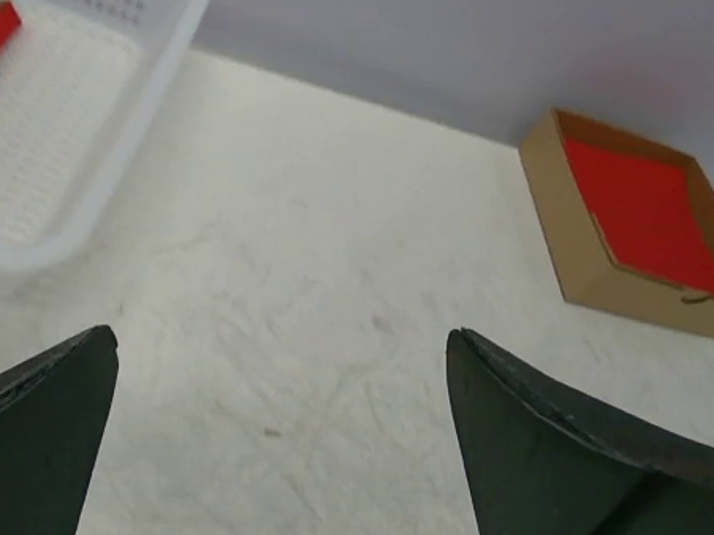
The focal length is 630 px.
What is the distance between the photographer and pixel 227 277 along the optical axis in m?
0.44

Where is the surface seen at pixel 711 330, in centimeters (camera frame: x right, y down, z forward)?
(35.5, 6.3, 65.3)

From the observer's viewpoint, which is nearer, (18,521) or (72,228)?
(18,521)

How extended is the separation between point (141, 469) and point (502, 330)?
12.52 inches

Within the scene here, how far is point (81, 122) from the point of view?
448 mm

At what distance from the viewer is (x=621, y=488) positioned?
0.07m

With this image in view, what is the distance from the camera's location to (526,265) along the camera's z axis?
598mm

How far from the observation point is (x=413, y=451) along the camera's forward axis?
0.43 metres

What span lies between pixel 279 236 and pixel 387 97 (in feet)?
0.84

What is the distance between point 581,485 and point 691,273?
2.191 ft

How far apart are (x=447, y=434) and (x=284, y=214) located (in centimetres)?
20.7

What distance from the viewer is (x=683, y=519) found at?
0.06m

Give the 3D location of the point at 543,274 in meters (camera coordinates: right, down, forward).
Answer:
(0.174, 0.007, 0.602)

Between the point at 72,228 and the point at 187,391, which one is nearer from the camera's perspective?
the point at 72,228

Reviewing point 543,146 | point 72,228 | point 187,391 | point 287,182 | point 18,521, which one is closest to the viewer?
point 18,521

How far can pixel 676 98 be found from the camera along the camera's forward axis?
0.70 m

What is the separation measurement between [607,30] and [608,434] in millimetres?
622

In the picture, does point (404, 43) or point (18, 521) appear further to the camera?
point (404, 43)

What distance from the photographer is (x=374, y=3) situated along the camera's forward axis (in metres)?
0.57

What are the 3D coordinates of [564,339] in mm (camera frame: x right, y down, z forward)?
(182, 64, 565)

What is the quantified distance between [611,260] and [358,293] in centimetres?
23.0

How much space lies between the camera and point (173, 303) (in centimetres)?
40.7

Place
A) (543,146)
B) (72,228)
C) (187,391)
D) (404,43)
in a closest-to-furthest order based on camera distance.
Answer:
1. (72,228)
2. (187,391)
3. (404,43)
4. (543,146)
